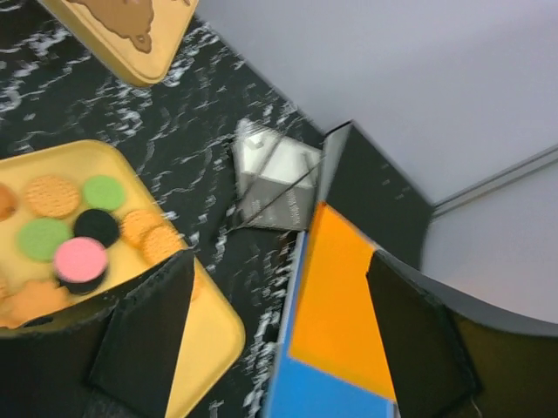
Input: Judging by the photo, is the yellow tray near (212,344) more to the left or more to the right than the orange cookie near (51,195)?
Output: right
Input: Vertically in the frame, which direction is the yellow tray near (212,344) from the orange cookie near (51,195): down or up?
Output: down
